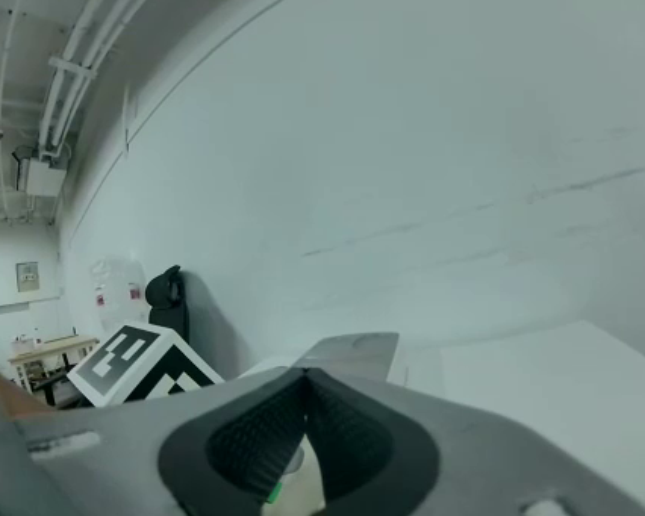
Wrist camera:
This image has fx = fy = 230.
By my estimate, the spot at (286, 241) is 0.70 m from the camera.
Measured point to point, the spot at (373, 174) and the spot at (308, 223) are 0.23 m apart.
The range from the camera to the spot at (171, 118) is 0.95 m.
In this image, the depth of the spot at (155, 74) is roughly 1.08 m.
From where the picture was taken, the spot at (308, 223) is about 0.67 m away.
